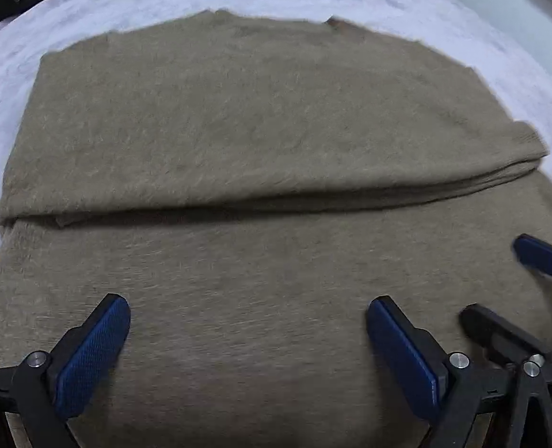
<question>Depth of the spot at pixel (139, 290) from the viewer? Roughly is fine.</question>
<answer>11 centimeters</answer>
<question>For this image, determine the depth of the spot at pixel (109, 208). Roughly is fine.</question>
<answer>11 centimeters</answer>
<question>Estimate the distance from the camera to the spot at pixel (312, 358). Roughly is fine.</question>
<answer>10 centimeters</answer>
<question>From where the camera sits, does the spot at pixel (112, 72) lie nearer than the spot at pixel (338, 204)?</question>
<answer>No</answer>
<question>I'd like the distance from the camera to the spot at pixel (78, 248). Roughly is fine.</question>
<answer>11 centimeters</answer>
